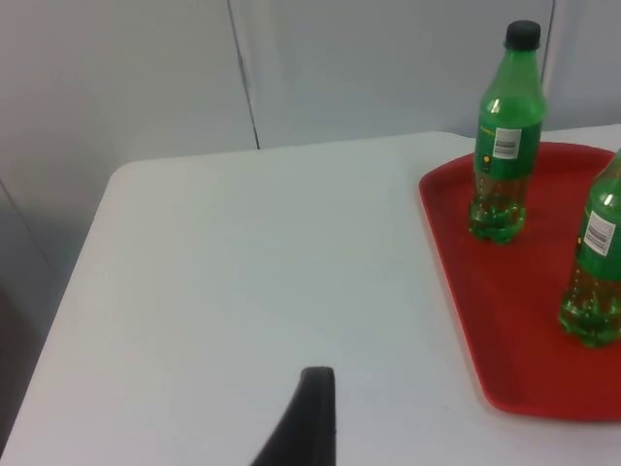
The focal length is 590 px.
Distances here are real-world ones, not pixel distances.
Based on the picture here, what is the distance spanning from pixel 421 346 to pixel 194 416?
0.731 feet

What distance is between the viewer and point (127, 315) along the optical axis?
25.53 inches

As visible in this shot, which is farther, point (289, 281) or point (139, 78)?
point (139, 78)

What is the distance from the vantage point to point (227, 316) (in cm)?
63.1

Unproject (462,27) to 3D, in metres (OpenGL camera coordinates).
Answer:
(0.185, 0.270, -0.751)

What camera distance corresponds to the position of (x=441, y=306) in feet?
2.00

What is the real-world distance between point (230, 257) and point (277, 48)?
10.90 inches

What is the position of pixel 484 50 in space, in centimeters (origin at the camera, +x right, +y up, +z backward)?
(22.0, 24.8, -77.3)

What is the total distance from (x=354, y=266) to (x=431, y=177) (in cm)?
17.2

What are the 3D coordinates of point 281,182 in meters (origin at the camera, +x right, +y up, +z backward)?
(-0.044, 0.083, -0.802)

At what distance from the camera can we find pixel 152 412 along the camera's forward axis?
554mm

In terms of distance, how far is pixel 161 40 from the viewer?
0.75 meters

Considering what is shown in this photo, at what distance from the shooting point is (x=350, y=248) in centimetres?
69.0

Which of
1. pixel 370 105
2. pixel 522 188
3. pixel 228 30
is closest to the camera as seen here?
pixel 522 188

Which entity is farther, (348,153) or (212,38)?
(348,153)

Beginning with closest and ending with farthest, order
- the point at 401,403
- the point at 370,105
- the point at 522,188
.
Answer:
the point at 401,403 < the point at 522,188 < the point at 370,105

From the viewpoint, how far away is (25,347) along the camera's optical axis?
117.2 centimetres

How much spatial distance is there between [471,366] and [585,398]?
3.83 inches

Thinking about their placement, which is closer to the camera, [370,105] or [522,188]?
[522,188]

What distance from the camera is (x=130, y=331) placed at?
2.070 ft

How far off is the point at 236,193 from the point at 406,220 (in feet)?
0.76

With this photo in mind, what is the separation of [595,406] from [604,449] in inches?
1.49

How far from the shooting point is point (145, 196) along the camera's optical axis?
811 mm
